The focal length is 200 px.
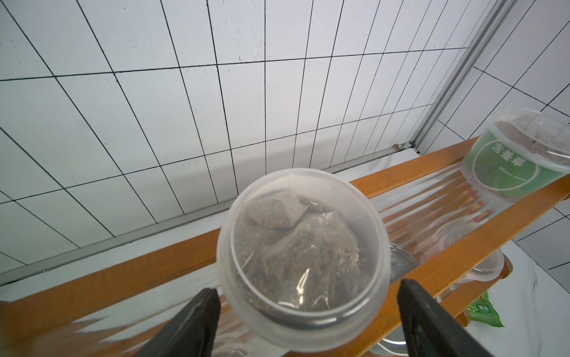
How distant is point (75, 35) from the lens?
217mm

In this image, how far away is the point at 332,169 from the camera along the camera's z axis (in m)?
0.610

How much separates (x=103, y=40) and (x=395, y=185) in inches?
13.40

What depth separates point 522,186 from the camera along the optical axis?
180mm

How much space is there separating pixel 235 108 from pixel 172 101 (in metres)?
0.093

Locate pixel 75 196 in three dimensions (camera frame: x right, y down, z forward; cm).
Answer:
(-32.8, 2.5, 33.3)

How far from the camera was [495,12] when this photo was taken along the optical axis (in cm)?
45.5

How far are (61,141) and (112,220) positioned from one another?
0.172 meters

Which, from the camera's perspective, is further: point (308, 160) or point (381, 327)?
point (308, 160)

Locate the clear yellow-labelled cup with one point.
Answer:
(304, 235)

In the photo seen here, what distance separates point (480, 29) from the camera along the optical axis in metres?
0.483

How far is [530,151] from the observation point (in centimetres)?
16.2

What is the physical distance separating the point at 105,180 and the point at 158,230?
147 mm

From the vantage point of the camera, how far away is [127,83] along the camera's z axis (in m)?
0.262

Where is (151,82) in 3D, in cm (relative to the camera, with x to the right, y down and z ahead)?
(-17.4, -11.6, 27.2)

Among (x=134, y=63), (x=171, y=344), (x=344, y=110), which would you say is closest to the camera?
(x=171, y=344)

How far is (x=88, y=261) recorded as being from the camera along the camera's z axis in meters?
0.393

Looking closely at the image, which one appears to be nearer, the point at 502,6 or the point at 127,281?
the point at 127,281
